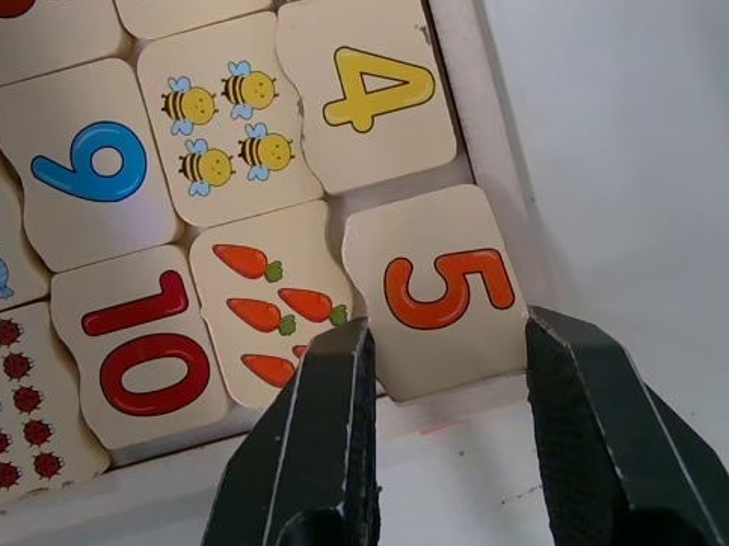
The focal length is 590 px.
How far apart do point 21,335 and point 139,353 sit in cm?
2.4

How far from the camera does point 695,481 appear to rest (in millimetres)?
60

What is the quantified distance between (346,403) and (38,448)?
0.079 meters

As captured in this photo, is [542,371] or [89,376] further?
[89,376]

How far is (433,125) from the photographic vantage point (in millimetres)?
110

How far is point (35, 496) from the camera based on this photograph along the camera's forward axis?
12.0 cm

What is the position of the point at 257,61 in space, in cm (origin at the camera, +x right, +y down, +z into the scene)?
(-2.0, -3.9, 11.0)

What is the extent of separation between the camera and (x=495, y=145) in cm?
11.2

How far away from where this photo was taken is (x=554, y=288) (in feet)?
0.375

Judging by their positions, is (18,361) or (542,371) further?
(18,361)

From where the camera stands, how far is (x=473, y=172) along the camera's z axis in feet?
0.369

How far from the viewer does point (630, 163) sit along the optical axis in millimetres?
113

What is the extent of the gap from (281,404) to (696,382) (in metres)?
0.089

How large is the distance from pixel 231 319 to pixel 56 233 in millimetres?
37

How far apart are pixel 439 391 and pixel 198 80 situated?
7.2cm

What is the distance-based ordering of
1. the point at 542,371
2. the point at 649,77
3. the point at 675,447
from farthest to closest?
1. the point at 649,77
2. the point at 542,371
3. the point at 675,447

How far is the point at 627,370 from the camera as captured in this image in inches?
2.90

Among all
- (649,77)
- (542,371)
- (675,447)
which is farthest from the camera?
(649,77)

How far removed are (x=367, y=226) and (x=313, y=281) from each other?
16mm

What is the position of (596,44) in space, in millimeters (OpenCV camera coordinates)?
(44, -44, 111)

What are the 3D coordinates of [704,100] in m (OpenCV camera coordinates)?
(0.066, -0.034, 0.112)

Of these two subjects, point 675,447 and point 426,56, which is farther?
point 426,56

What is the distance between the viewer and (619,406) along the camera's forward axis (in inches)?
2.68
